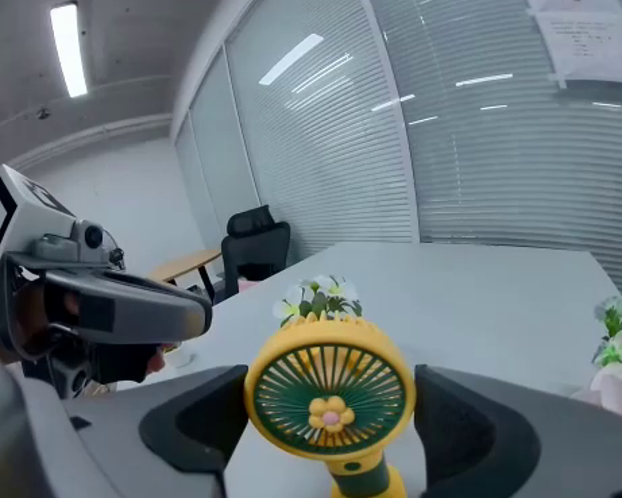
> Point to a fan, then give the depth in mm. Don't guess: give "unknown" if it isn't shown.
329,412, 65 mm
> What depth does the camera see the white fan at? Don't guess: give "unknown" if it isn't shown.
unknown
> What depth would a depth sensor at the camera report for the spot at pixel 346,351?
68 mm
